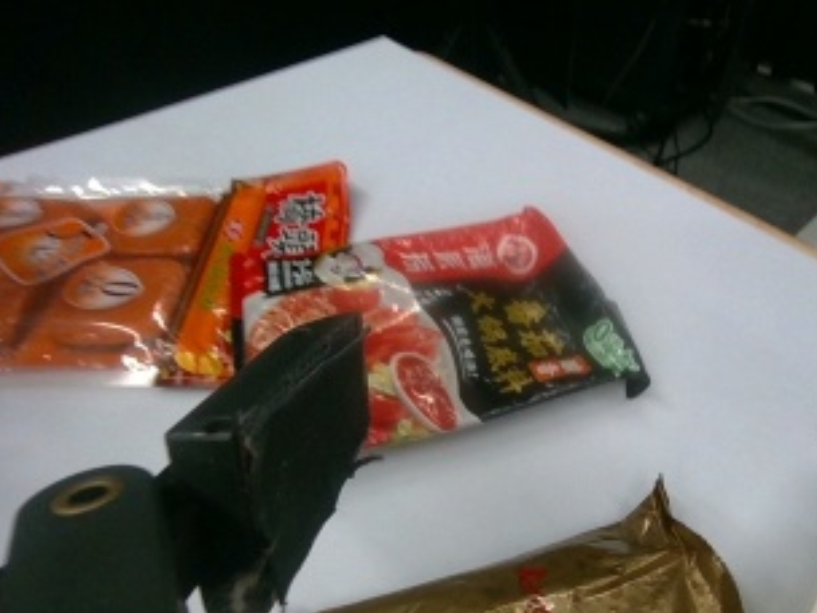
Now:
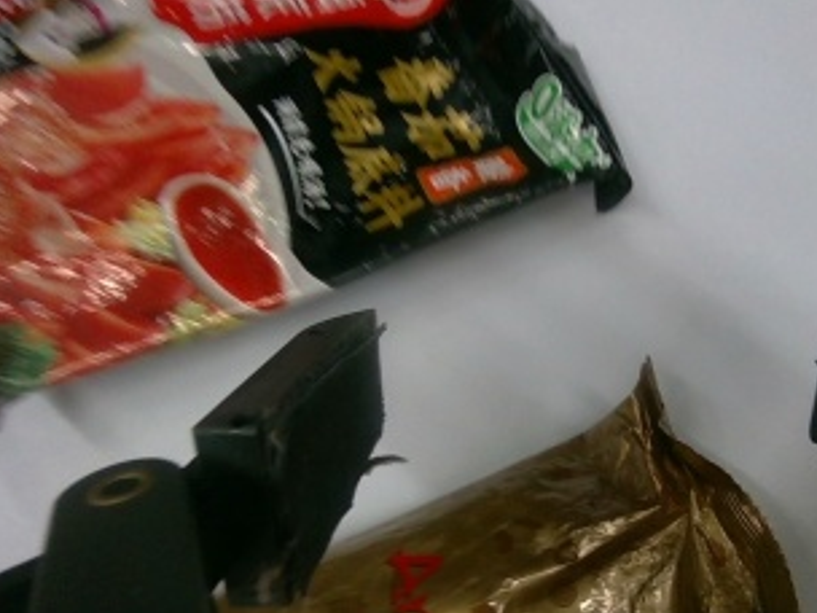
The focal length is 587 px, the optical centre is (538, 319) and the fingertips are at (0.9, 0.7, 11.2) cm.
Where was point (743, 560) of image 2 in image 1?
[713, 593]
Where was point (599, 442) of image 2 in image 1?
[629, 525]
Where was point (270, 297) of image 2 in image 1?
[447, 422]
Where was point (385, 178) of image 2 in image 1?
[509, 365]
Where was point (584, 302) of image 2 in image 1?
[619, 448]
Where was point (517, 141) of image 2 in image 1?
[584, 352]
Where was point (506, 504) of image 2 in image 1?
[578, 548]
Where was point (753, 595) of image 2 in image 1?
[720, 612]
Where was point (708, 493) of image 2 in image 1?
[693, 555]
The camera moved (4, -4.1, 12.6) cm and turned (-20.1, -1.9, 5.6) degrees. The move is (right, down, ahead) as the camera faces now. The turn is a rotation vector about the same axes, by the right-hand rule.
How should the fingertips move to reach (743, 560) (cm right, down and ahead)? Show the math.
Same point in image 1: (713, 593)
Lens distortion: small
Without the rotation = (713, 593) rotated by (20.1, 1.9, -5.6) degrees = (733, 354)
Shift in y = 354 - 560 = -206 px
Pixels from centre = 354 - 319 = 35 px
Depth = (focal length × move down - pixels from centre × move ahead) / shift = (587 × (-4.1) - 35 × 12.6) / (-206) = (-2406.7 - 441) / (-206) = -2847.7 / (-206) = 13.8 cm
Right of the camera = (x - centre x) × depth / focal length = (743 - 538) × 13.8 / 587 = 4.8 cm
Down from the camera = (y - centre y) × depth / focal length = (560 - 319) × 13.8 / 587 = 5.7 cm
Offset = (right, down, depth) - fingertips = (4.8, 5.7, 13.8) - (0.9, 0.7, 11.2) = (3.9, 5.0, 2.6) cm
Would the fingertips close on that exact spot? no
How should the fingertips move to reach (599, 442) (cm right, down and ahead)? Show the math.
Same point in image 1: (629, 525)
Lens distortion: small
Without the rotation = (629, 525) rotated by (20.1, 1.9, -5.6) degrees = (653, 302)
Shift in y = 302 - 442 = -140 px
Pixels from centre = 302 - 319 = -17 px
Depth = (focal length × move down - pixels from centre × move ahead) / shift = (587 × (-4.1) - (-17) × 12.6) / (-140) = (-2406.7 - (-214.2)) / (-140) = -2192.5 / (-140) = 15.7 cm
Right of the camera = (x - centre x) × depth / focal length = (599 - 538) × 15.7 / 587 = 1.6 cm
Down from the camera = (y - centre y) × depth / focal length = (442 - 319) × 15.7 / 587 = 3.3 cm
Offset = (right, down, depth) - fingertips = (1.6, 3.3, 15.7) - (0.9, 0.7, 11.2) = (0.7, 2.6, 4.5) cm
Would the fingertips close on that exact spot? no
